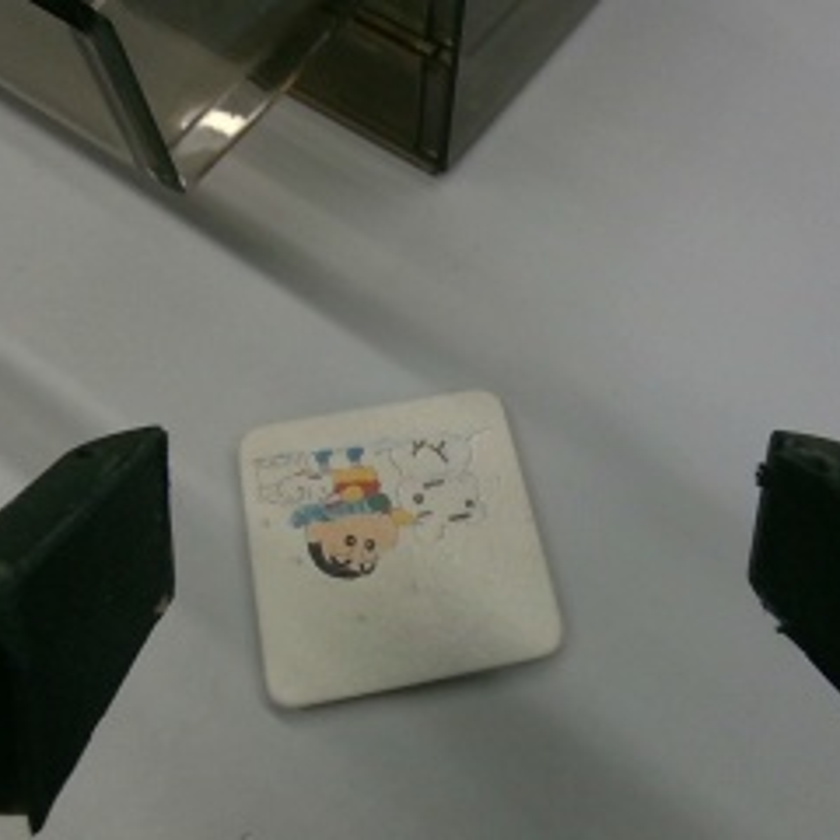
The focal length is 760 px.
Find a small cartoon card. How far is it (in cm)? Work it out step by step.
Pixel: (397, 554)
Edge pixels: (252, 573), (534, 517)
Span in pixels = √((534 - 252)² + (573 - 517)²) = 288 px
True span ≈ 5.8 cm
Distance from the camera = focal length · true span / span in pixels = 760 · 5.8 / 288 = 15.3 cm
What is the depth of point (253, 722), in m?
0.14
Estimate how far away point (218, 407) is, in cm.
16.9
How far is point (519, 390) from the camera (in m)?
0.17
